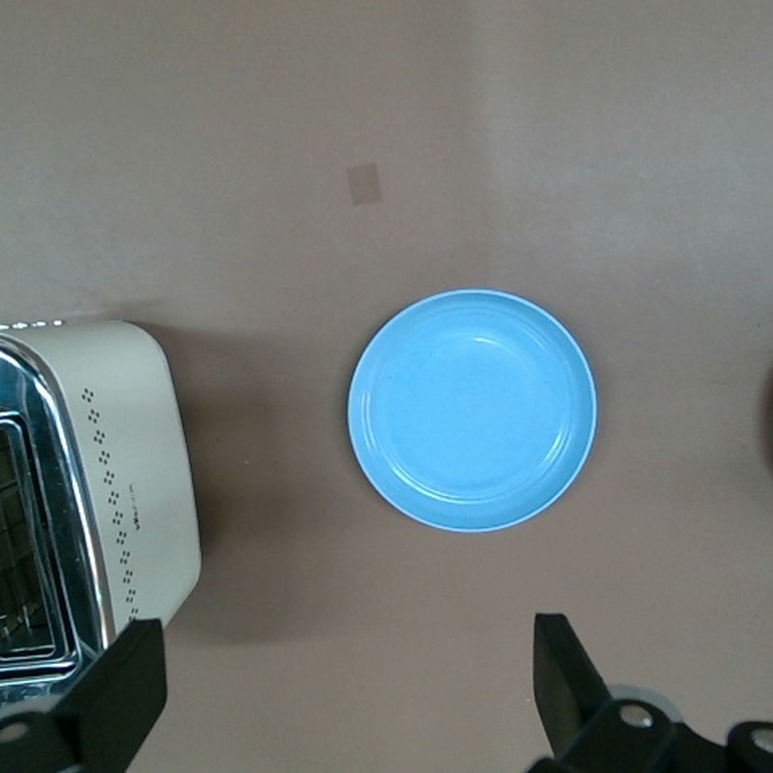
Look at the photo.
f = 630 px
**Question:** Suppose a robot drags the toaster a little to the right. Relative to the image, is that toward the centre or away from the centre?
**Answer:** toward the centre

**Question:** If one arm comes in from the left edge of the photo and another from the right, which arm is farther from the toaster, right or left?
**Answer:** right

